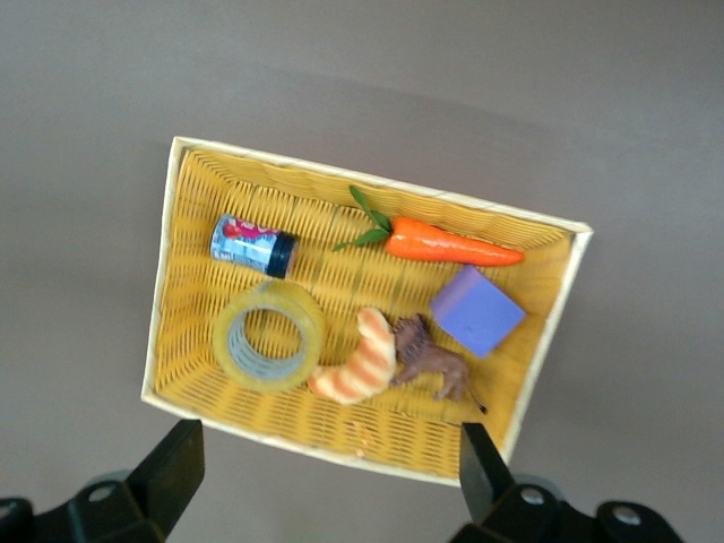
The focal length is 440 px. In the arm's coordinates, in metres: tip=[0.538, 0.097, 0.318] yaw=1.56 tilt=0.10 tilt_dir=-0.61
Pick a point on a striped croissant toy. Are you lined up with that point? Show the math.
Striped croissant toy: at (363, 378)
Spot straight below the gripper: (368, 271)
Error right in the image ≈ -0.005 m
Error up in the image ≈ -0.109 m
Image right, in the arm's axes = (cos(yaw), sin(yaw)) = (cos(1.56), sin(1.56)) = (0.011, 1.000)
Image up, in the arm's axes = (-sin(yaw), cos(yaw)) = (-1.000, 0.011)
Move = error right × image right + error up × image up = -0.005 × (0.011, 1.000) + (-0.109) × (-1.000, 0.011) = (0.109, -0.006) m
Goal = tip + move = (0.538, 0.097) + (0.109, -0.006) = (0.647, 0.091) m
Distance to move = √(0.109² + (-0.006)²) = 0.109 m
Lined up (within 0.02 m)? 0.109 ≥ 0.02, so no
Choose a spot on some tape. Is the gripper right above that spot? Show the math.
Tape: at (257, 372)
Spot straight below the gripper: (368, 271)
Error right in the image ≈ -0.117 m
Error up in the image ≈ -0.102 m
Image right, in the arm's axes = (cos(yaw), sin(yaw)) = (cos(1.56), sin(1.56)) = (0.011, 1.000)
Image up, in the arm's axes = (-sin(yaw), cos(yaw)) = (-1.000, 0.011)
Move = error right × image right + error up × image up = -0.117 × (0.011, 1.000) + (-0.102) × (-1.000, 0.011) = (0.101, -0.118) m
Goal = tip + move = (0.538, 0.097) + (0.101, -0.118) = (0.639, -0.021) m
Distance to move = √(0.101² + (-0.118)²) = 0.155 m
Lined up (within 0.02 m)? 0.155 ≥ 0.02, so no
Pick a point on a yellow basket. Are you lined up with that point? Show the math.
Yellow basket: at (401, 432)
Spot straight below the gripper: (368, 271)
Error right in the image ≈ 0.035 m
Error up in the image ≈ -0.180 m
Image right, in the arm's axes = (cos(yaw), sin(yaw)) = (cos(1.56), sin(1.56)) = (0.011, 1.000)
Image up, in the arm's axes = (-sin(yaw), cos(yaw)) = (-1.000, 0.011)
Move = error right × image right + error up × image up = 0.035 × (0.011, 1.000) + (-0.180) × (-1.000, 0.011) = (0.180, 0.033) m
Goal = tip + move = (0.538, 0.097) + (0.180, 0.033) = (0.718, 0.130) m
Distance to move = √(0.180² + 0.033²) = 0.183 m
Lined up (within 0.02 m)? 0.183 ≥ 0.02, so no
